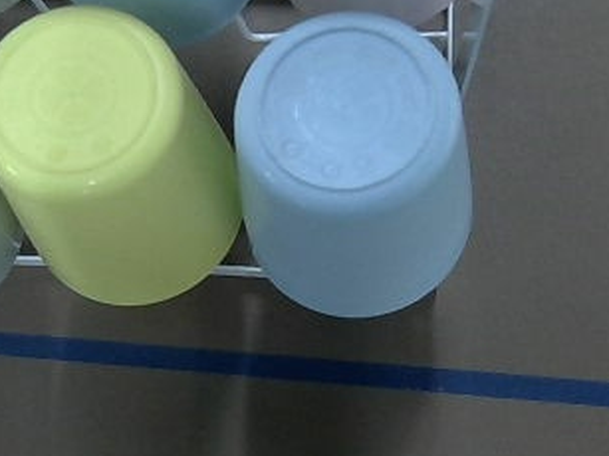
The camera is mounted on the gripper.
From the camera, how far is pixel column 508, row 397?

0.37 meters

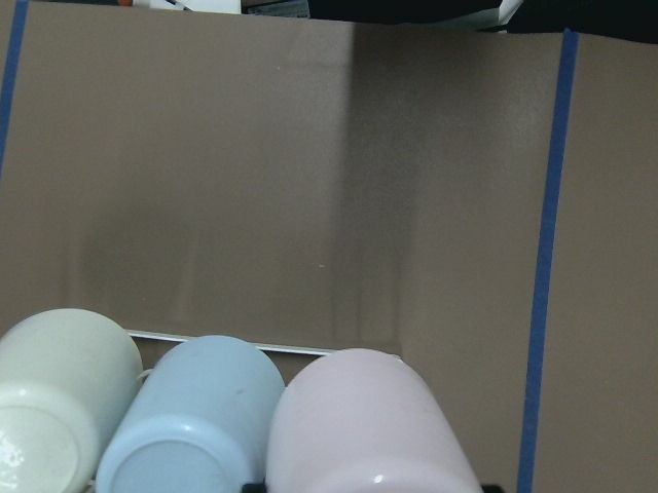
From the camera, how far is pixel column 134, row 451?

0.17 meters

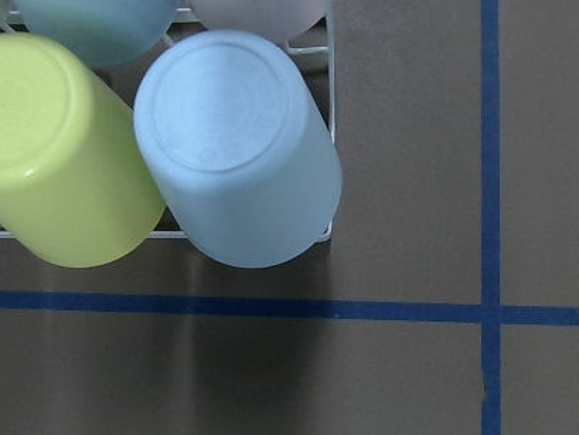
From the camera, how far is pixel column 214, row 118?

0.21 meters

